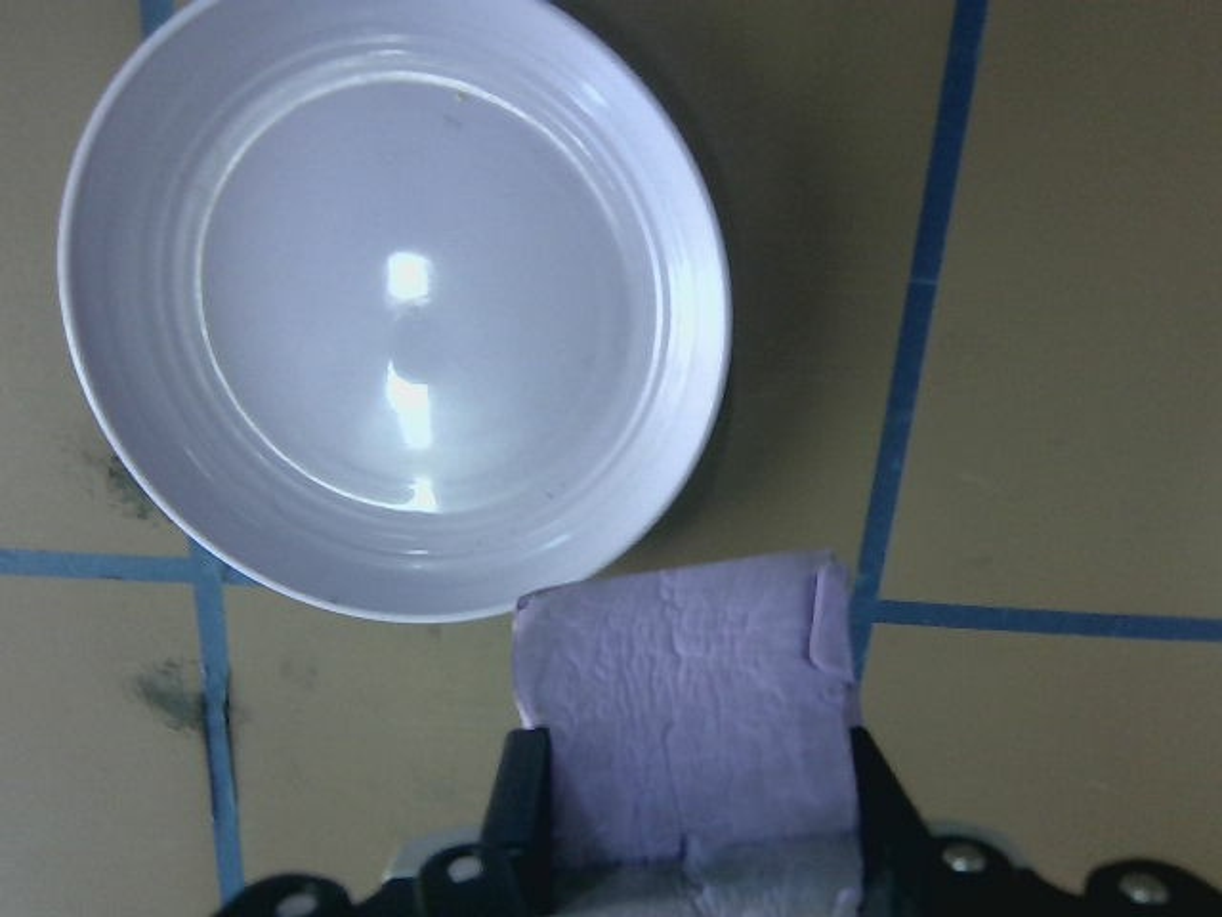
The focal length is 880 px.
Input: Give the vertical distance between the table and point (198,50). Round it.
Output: It's 0.02m up.
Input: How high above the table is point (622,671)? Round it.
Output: It's 0.16m up.
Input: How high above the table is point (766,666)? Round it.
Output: Its height is 0.16m.
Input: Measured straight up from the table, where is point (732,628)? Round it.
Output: Its height is 0.16m.
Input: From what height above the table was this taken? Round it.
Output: The camera is at 0.29m.
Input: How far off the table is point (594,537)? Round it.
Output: It's 0.02m up.
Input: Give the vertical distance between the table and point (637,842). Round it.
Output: It's 0.18m up.
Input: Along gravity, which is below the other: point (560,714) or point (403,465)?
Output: Point (403,465) is lower.
